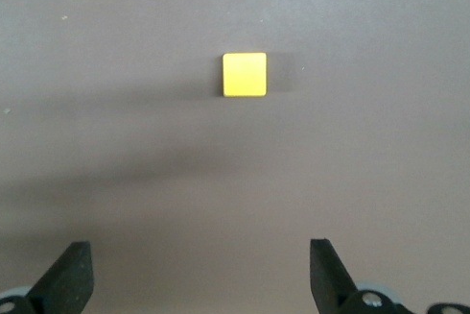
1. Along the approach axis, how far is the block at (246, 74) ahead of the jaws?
about 311 millimeters
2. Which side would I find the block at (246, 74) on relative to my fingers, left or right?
right
